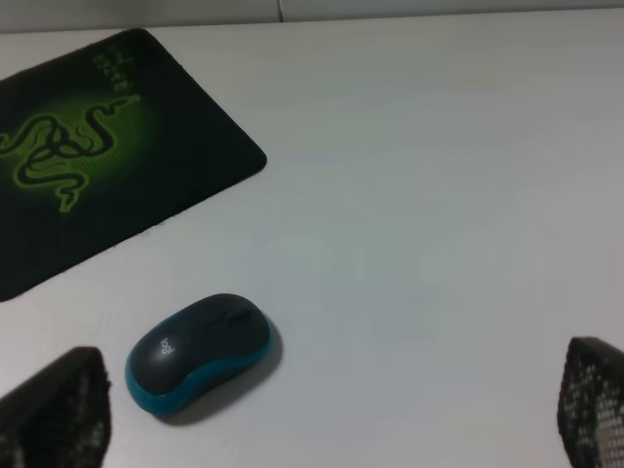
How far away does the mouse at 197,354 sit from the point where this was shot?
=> 14.5in
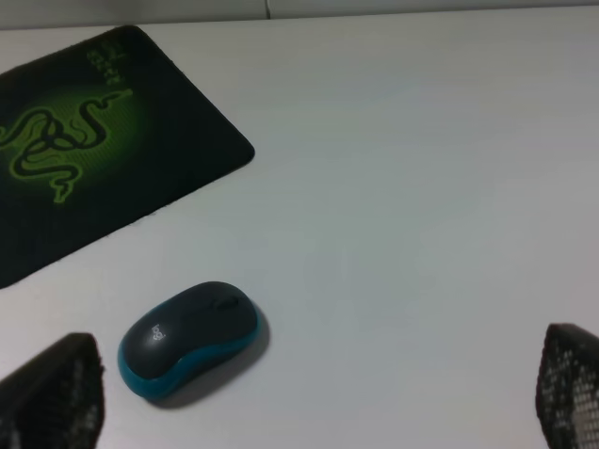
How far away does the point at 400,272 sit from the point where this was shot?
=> 17.0in
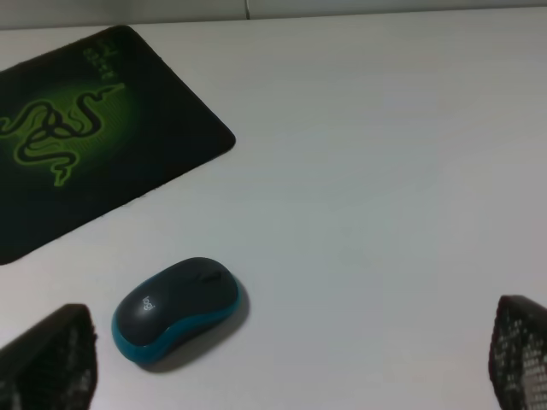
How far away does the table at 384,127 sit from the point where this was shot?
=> 20.4in
